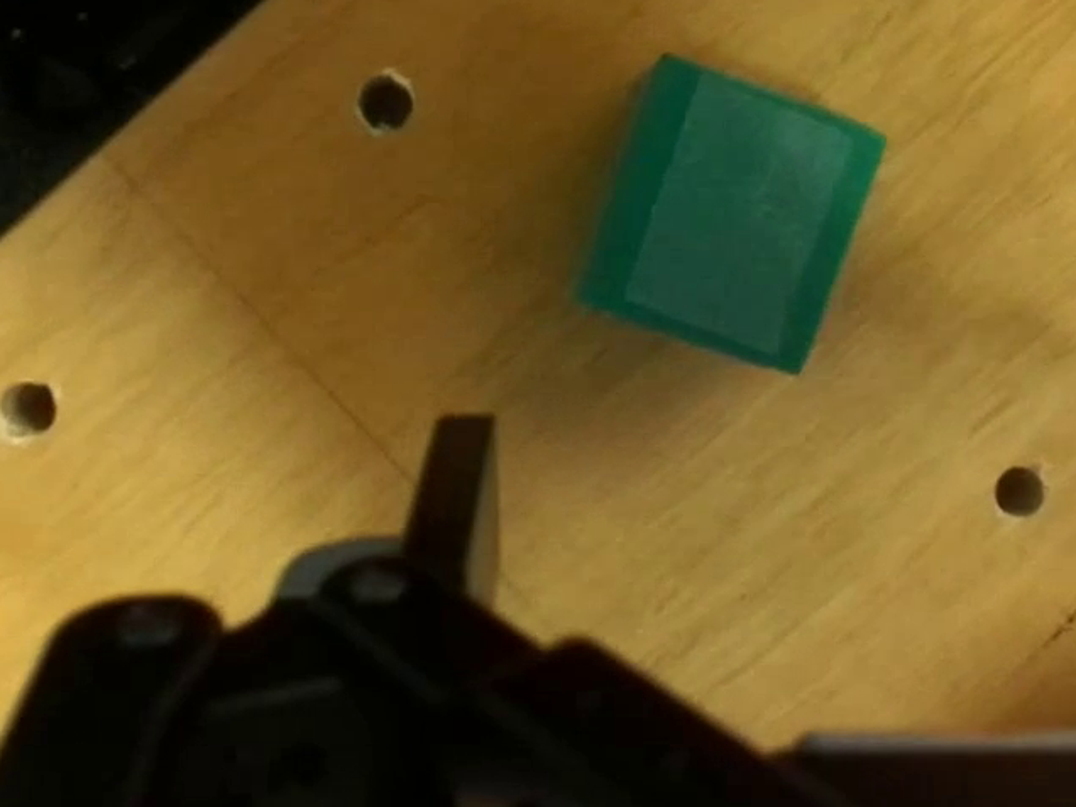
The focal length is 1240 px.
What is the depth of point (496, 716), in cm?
8.9
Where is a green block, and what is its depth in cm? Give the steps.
Position in the image: (735, 219)
Edges: (684, 340), (773, 90)
Size in pixels = sqrt((773 - 684)^2 + (340 - 90)^2) = 265 px
Actual size ≈ 4.1 cm
Distance = focal length * actual size / size in pixels = 1240 * 4.1 / 265 = 19.2 cm
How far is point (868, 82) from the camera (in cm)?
21.7
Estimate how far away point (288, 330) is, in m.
0.216
